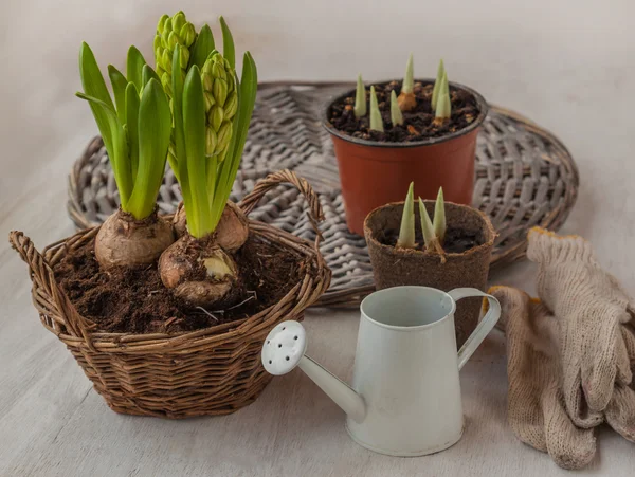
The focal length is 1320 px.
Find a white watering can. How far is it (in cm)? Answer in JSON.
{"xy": [395, 369], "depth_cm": 82.8}
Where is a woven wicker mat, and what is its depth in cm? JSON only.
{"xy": [305, 147], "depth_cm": 128.8}
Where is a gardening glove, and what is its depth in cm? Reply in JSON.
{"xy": [540, 382], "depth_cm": 90.1}
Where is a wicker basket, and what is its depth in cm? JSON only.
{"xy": [187, 354], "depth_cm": 83.8}
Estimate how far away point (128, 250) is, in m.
0.897
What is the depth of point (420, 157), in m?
1.052
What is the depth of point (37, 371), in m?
0.971
